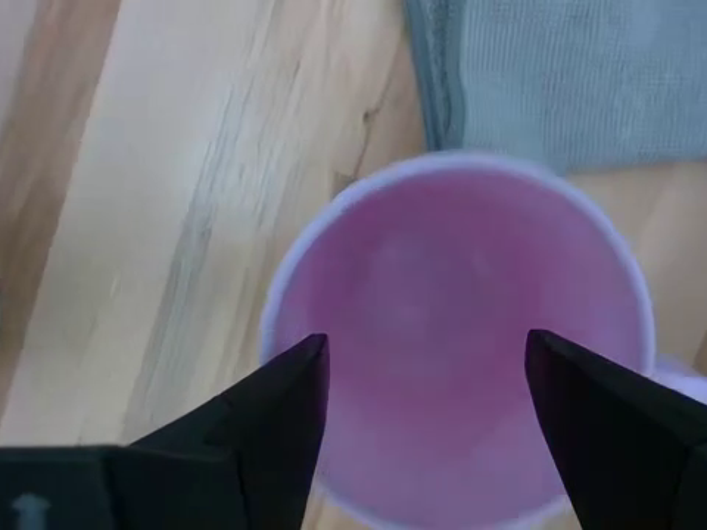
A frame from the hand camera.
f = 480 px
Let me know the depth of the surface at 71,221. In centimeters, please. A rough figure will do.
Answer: Somewhere near 19 cm.
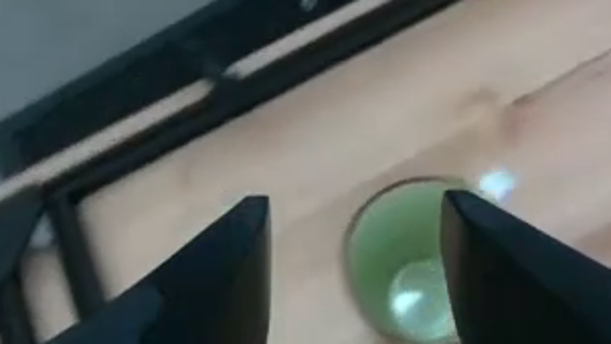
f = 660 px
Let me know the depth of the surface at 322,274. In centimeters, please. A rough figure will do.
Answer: Somewhere near 45 cm.
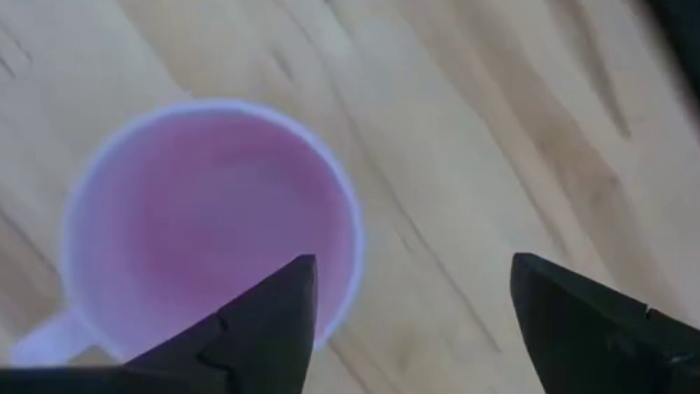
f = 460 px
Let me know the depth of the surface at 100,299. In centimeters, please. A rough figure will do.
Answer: Somewhere near 14 cm.
